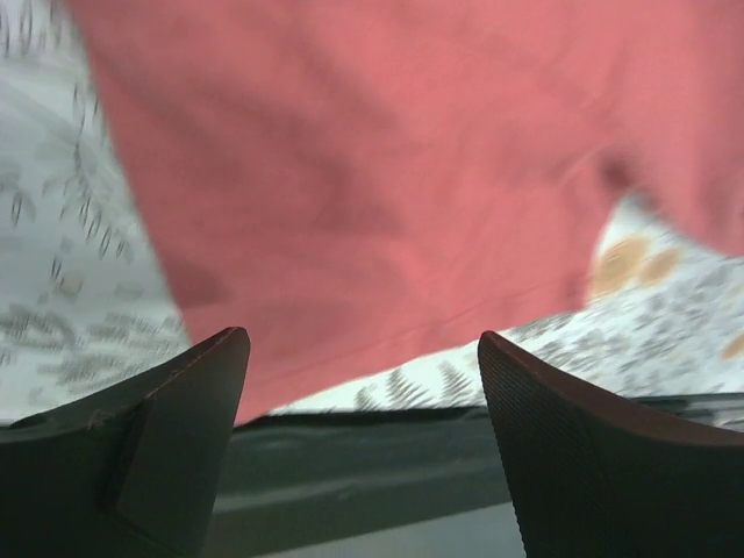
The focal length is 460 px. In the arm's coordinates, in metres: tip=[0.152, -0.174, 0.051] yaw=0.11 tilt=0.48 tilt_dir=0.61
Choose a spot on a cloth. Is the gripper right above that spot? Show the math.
Cloth: pixel (376, 183)
Spot straight below the gripper: (318, 275)
Gap right in the image ≈ 0.023 m
Gap up in the image ≈ 0.035 m
Image right, in the arm's axes = (cos(yaw), sin(yaw)) = (cos(0.11), sin(0.11)) = (0.994, 0.110)
Image up, in the arm's axes = (-sin(yaw), cos(yaw)) = (-0.110, 0.994)
Move = gap right × image right + gap up × image up = 0.023 × (0.994, 0.110) + 0.035 × (-0.110, 0.994) = (0.019, 0.037) m
Target = tip + move = (0.152, -0.174) + (0.019, 0.037) = (0.171, -0.137) m
Length of the move = √(0.019² + 0.037²) = 0.042 m
Lined up (within 0.02 m)? 0.042 ≥ 0.02, so no
